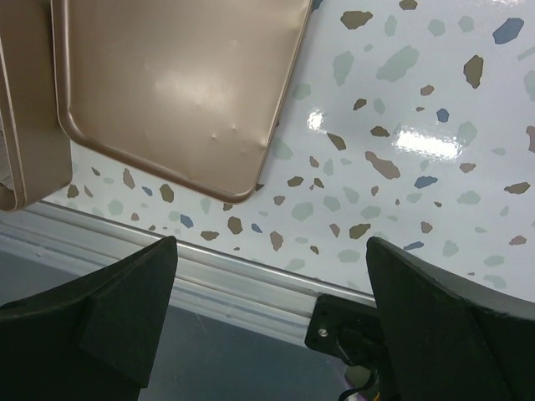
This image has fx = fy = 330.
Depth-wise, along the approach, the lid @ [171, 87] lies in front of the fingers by 155 mm.
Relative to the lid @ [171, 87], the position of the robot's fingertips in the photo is lower.
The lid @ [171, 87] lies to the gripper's left.
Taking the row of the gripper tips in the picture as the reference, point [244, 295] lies below it.
